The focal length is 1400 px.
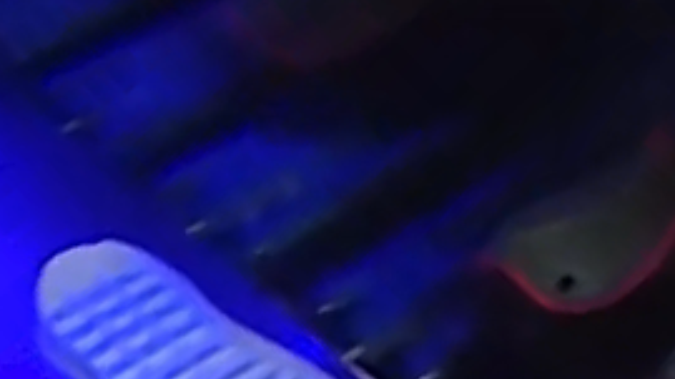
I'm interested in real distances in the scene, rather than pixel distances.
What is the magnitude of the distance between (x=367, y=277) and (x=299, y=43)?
18.2 centimetres

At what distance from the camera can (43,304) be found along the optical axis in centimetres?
66.2

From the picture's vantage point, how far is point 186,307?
2.151ft

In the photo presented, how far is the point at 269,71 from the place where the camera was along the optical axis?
85.6 centimetres

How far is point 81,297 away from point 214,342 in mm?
72

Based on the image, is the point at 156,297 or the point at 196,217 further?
the point at 196,217

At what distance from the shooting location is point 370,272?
73.8 centimetres

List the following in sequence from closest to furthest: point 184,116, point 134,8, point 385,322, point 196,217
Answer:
point 385,322 < point 196,217 < point 184,116 < point 134,8

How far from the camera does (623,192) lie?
0.624 meters

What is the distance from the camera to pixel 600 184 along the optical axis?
63.6cm

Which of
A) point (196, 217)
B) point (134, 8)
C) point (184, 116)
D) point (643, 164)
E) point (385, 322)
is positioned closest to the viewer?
point (643, 164)

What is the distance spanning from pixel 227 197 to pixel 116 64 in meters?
0.172

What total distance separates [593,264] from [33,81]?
442 mm

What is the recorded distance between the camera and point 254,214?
2.543ft

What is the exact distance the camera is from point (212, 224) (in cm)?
77.0

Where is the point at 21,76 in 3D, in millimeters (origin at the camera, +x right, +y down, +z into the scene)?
(-204, -73, 923)

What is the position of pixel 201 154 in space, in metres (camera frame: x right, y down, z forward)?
(-0.080, -0.021, 0.840)

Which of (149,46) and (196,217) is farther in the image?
(149,46)

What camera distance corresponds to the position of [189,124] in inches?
33.74

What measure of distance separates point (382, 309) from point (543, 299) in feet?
0.402

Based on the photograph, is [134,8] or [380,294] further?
[134,8]

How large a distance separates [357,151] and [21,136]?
21.1 centimetres

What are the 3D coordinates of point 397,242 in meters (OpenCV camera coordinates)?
(0.033, 0.029, 0.763)
